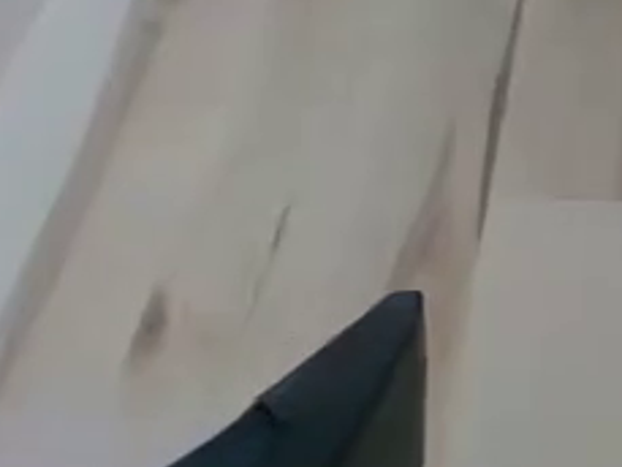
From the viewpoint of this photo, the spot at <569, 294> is 20.4cm away.
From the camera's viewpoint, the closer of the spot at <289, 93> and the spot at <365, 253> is the spot at <365, 253>.
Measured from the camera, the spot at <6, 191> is 28.6cm away.
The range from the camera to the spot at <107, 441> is 22.9cm.
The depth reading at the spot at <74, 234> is 26.8cm.
